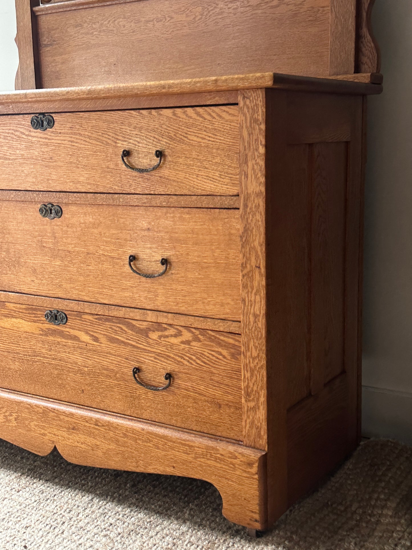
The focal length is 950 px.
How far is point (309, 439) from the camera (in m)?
2.350
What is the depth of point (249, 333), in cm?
213.8
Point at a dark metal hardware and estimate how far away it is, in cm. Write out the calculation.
Pixel: (142, 170)
Endpoints: (121, 161), (160, 162)
Size in the image = √((160 - 121)² + (162 - 161)²) = 39 px
Actual size ≈ 9.0 cm
Distance from the camera = focal length × actual size / size in the image = 950 × 9.0 / 39 = 219.2 cm
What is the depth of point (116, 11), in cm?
276.9
